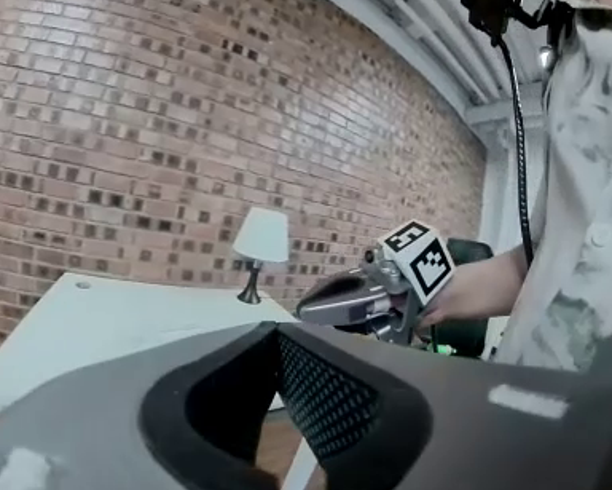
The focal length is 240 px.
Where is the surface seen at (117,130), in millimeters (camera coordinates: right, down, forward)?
(-629, -373, 597)

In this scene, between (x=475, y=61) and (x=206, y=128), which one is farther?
(x=475, y=61)

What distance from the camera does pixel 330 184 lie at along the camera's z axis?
1165 mm

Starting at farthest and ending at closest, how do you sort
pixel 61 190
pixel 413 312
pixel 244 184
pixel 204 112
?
pixel 244 184 → pixel 204 112 → pixel 61 190 → pixel 413 312

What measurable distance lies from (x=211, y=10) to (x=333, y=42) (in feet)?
2.168

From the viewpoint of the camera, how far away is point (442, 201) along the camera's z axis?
1897 mm

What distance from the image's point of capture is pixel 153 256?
0.766 m

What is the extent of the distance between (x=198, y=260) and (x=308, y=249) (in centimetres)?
51.6

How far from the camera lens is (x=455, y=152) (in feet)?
6.389

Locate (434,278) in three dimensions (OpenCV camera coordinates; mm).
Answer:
(149, 41, 273)

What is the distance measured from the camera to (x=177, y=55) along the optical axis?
63.9 centimetres

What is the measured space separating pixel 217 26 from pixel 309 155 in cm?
69.7

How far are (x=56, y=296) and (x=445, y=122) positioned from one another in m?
2.591

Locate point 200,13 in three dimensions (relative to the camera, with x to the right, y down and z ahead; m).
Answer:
(-0.396, -0.912, 0.631)

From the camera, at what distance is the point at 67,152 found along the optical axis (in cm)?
51.9

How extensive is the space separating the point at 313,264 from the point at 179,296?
64.3cm

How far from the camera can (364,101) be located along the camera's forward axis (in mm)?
1201

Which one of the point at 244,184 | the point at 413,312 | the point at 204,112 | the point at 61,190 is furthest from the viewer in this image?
the point at 244,184

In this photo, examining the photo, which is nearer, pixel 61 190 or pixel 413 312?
pixel 413 312

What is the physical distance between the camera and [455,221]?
2119 millimetres

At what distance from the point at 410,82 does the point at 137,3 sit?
168.7 cm

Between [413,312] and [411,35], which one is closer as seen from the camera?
[413,312]

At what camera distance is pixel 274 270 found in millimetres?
1078
